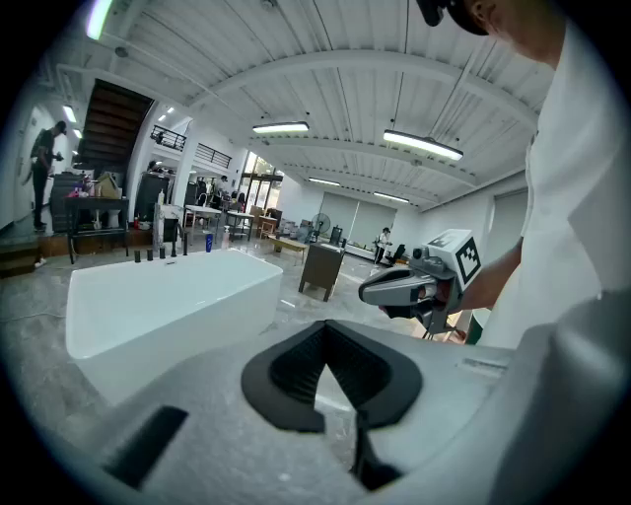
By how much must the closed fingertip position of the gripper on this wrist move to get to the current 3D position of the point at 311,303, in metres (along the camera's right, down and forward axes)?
(-0.138, 0.731, 1.971)

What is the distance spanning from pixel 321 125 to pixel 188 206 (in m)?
3.286

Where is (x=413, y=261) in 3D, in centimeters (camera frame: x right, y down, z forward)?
(16.0, 2.2, 23.1)

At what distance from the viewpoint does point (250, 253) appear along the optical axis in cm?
334.9

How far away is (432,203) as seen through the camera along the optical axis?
4.193 metres

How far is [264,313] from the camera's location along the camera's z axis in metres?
1.260

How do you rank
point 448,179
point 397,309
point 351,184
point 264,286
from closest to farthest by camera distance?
1. point 397,309
2. point 264,286
3. point 448,179
4. point 351,184

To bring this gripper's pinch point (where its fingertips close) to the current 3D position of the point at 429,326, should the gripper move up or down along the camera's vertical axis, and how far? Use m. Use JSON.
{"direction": "down", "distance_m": 0.071}

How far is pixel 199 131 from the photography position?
6.895ft

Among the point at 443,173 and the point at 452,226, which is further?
the point at 452,226

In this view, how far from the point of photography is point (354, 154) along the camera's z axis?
3.232 m

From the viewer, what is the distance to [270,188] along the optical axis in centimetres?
492.9

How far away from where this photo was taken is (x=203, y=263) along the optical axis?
105.0 centimetres

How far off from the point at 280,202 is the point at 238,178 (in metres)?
1.811

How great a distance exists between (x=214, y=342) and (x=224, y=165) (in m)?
6.225

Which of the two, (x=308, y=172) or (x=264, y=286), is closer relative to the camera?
(x=264, y=286)

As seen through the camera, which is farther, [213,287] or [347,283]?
[347,283]

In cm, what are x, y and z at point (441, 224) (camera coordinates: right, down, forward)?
(356.0, -72.8, 366.3)

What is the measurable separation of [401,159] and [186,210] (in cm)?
472.5

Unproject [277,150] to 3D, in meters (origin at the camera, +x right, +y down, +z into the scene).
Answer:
(-1.286, -2.989, 3.948)

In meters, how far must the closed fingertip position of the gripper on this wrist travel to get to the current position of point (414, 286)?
0.130

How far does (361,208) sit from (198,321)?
5071 mm

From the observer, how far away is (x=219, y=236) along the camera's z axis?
371.3cm

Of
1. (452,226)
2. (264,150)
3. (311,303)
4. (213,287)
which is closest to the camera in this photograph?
(213,287)

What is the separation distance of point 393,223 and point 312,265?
386.6 cm

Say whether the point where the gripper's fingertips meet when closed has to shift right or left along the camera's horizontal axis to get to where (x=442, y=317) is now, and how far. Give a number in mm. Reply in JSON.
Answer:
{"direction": "right", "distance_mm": 180}

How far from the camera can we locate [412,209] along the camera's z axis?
4.571 m
